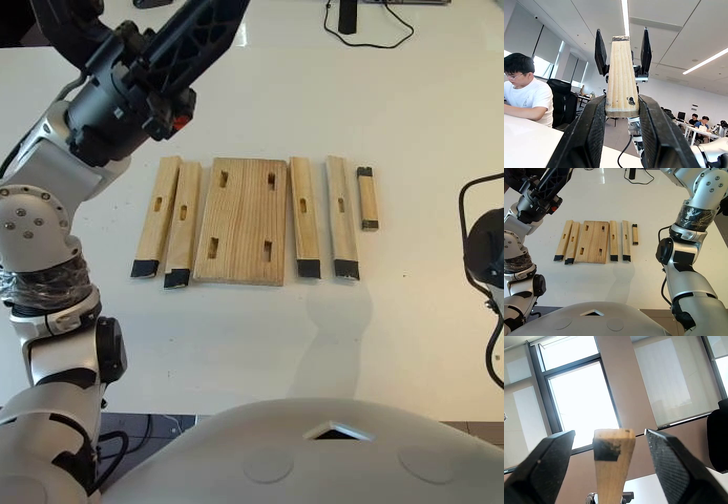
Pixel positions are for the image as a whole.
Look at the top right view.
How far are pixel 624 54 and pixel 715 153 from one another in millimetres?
329

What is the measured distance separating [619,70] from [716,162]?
33.1 cm

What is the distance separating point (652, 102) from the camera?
0.078 metres

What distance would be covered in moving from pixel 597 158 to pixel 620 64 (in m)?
0.092

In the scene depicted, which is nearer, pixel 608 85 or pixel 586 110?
pixel 586 110

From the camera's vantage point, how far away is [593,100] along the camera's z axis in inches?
3.36

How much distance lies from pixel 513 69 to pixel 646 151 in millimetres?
1117

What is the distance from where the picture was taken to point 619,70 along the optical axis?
113mm

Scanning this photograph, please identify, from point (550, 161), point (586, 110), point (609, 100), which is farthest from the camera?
point (609, 100)

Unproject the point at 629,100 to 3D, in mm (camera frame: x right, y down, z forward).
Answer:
(8, 8, 90)

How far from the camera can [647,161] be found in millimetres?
65

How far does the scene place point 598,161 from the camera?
0.213 ft

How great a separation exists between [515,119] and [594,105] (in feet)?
3.227

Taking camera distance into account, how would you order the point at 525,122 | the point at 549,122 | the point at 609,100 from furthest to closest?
the point at 549,122
the point at 525,122
the point at 609,100

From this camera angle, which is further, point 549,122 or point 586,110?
point 549,122

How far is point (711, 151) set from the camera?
0.261 m

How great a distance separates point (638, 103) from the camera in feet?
0.295

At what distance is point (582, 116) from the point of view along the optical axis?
0.065 meters

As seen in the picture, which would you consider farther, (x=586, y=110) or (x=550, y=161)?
(x=586, y=110)

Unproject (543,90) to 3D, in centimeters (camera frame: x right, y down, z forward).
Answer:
(-67.4, -0.1, 94.5)

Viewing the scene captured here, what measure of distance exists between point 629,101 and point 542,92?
1083 mm

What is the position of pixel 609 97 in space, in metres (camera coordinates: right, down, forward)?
(-0.008, 0.006, 0.095)

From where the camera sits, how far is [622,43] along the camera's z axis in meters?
0.150
